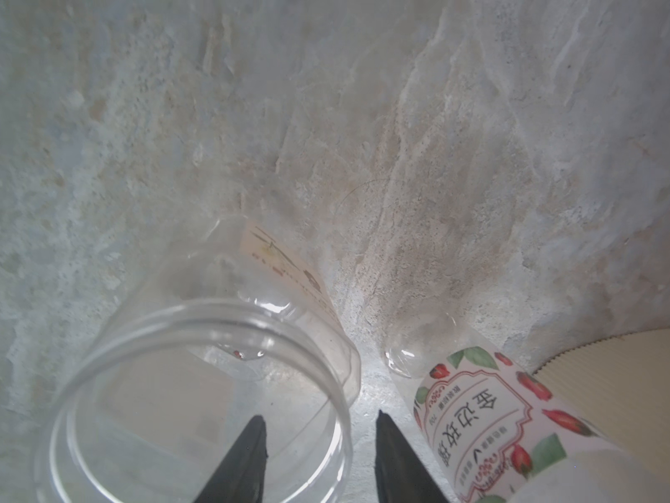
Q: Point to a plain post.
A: Not visible
Q: Where in the image can you see a labelled jar?
A: (493, 418)
Q: Estimate how far from the lens the spot at pixel (454, 288) is. Give it in cm. Round it. Say it as you would aloud.
A: Twenty-one centimetres
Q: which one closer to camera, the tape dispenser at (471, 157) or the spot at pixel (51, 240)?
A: No tape dispenser in view
